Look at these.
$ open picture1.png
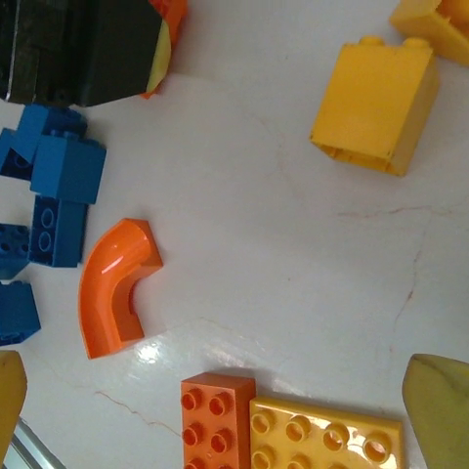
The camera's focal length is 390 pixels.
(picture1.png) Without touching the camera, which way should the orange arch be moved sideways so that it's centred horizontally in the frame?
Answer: right
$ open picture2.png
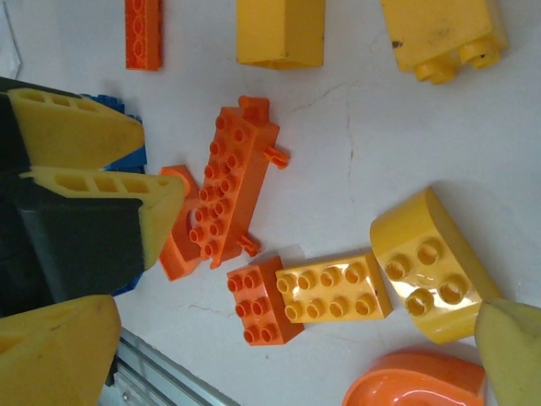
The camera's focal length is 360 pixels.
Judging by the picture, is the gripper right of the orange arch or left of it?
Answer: left
